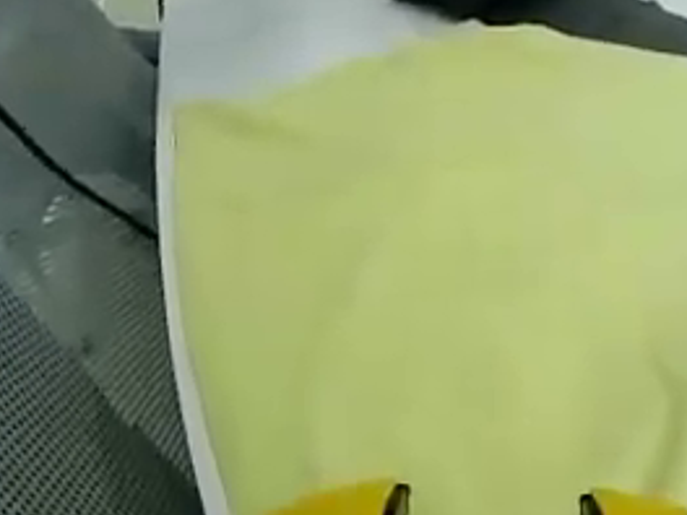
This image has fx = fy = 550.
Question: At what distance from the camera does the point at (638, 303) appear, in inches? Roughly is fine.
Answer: 8 inches.

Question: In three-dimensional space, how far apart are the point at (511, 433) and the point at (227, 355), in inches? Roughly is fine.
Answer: 5 inches.

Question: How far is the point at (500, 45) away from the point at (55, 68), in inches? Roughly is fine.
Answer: 11 inches.

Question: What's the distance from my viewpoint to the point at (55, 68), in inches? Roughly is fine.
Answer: 11 inches.

